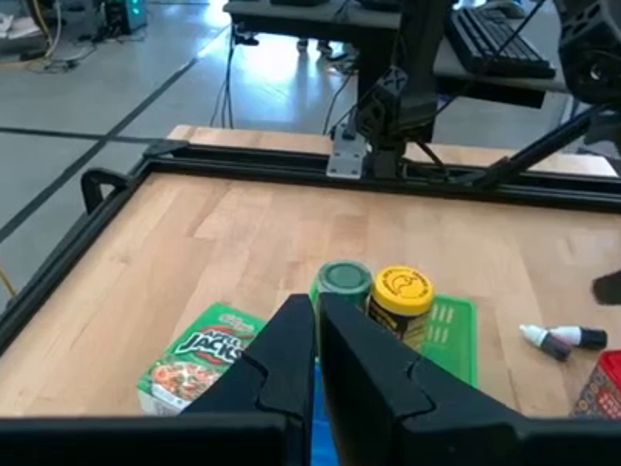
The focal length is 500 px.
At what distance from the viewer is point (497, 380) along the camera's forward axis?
47.6cm

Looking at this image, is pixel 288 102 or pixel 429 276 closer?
pixel 429 276

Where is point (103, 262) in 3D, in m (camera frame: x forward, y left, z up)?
(0.595, 0.256, -0.036)

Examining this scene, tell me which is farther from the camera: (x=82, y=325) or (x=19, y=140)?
(x=19, y=140)

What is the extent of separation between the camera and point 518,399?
1.512 ft

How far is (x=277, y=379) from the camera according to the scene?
2.65 inches

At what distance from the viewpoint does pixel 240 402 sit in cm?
6.1

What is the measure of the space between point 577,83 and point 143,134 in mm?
2757

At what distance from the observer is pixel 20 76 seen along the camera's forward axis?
3.709m

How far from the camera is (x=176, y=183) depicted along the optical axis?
29.78 inches

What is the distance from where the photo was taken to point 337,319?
9.2 cm

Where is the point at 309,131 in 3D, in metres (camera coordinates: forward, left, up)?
(2.861, 0.010, 0.583)

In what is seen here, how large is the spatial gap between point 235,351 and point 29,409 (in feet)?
0.631

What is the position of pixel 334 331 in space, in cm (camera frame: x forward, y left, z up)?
(9.0, -0.4, -1.7)

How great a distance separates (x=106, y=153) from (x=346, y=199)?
2.307 meters

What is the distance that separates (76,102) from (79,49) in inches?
52.18

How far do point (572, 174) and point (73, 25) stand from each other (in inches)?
192.26

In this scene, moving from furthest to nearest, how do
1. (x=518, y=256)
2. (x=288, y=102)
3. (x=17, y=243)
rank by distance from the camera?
(x=288, y=102)
(x=17, y=243)
(x=518, y=256)

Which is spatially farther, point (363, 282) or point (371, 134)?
point (371, 134)

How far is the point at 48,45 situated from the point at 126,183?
4287 mm

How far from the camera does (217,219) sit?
68.0 centimetres

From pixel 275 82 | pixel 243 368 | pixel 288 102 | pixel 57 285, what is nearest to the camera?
pixel 243 368

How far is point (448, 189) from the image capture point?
0.732 meters
